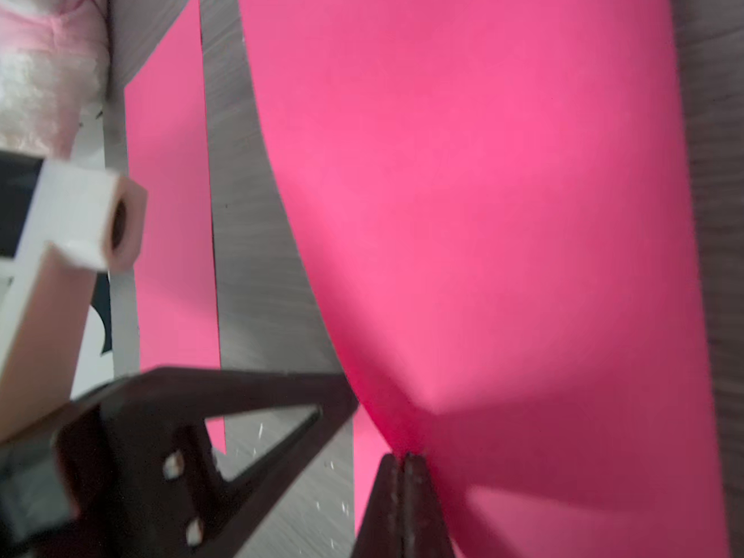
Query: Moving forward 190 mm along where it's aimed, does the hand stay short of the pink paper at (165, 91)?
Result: Yes.
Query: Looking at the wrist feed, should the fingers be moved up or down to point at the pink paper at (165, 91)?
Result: It's up.
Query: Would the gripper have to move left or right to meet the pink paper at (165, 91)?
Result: Going by the photo, left.
